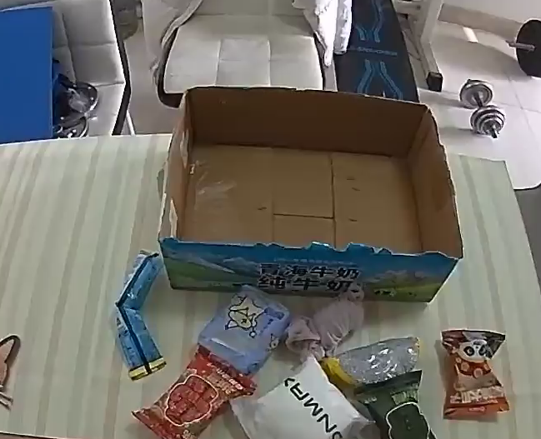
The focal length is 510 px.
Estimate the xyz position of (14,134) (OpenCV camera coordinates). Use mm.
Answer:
(-576, -221, 1068)

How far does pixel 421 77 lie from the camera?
2.019m

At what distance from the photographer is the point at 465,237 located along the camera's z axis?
2.252 ft

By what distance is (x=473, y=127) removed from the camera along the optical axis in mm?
1833

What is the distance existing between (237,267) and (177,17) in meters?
1.116

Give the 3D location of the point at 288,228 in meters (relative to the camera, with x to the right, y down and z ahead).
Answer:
(0.024, 0.012, 0.663)

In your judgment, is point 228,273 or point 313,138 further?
point 313,138

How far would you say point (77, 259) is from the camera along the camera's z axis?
2.062 feet

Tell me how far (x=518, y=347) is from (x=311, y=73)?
3.055 feet

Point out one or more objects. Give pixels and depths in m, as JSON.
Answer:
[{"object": "open cardboard box", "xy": [305, 269], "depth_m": 0.554}, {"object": "white pouch", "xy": [303, 428], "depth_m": 0.471}]

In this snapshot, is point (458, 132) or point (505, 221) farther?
point (458, 132)

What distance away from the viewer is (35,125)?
3.576 ft

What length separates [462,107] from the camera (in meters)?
1.928

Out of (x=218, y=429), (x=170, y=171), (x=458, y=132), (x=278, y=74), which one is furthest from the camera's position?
(x=458, y=132)

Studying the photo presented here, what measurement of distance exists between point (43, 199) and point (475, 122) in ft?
5.255

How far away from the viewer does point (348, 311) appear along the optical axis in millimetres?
562

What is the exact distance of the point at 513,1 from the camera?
217.5 cm

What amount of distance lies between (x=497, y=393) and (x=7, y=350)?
23.44 inches
